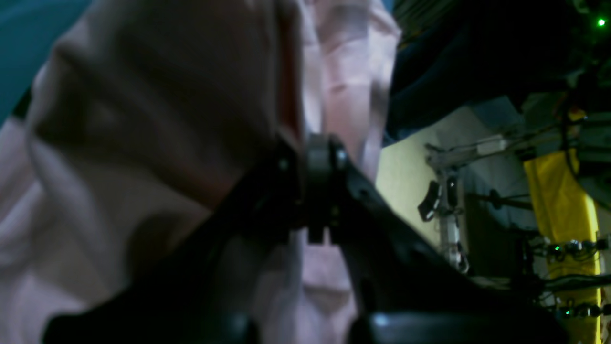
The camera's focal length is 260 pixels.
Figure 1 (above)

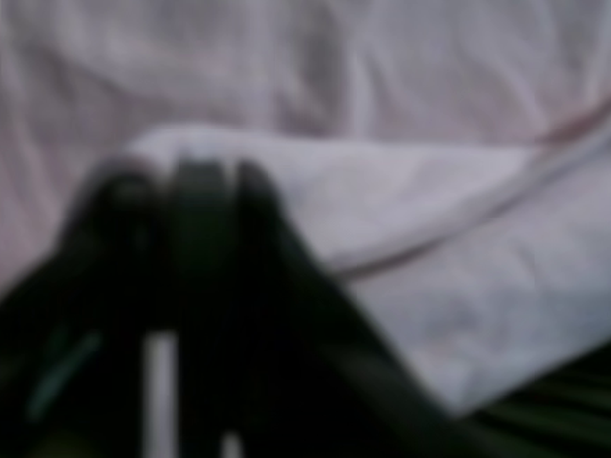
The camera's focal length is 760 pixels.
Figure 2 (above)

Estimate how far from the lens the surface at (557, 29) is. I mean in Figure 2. About 0.238 metres
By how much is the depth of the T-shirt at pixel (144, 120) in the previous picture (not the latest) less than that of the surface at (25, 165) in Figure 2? 0.037 metres
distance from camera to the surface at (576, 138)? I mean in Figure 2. About 0.239 metres
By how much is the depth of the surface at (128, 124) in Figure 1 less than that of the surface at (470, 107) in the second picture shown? 0.111 metres
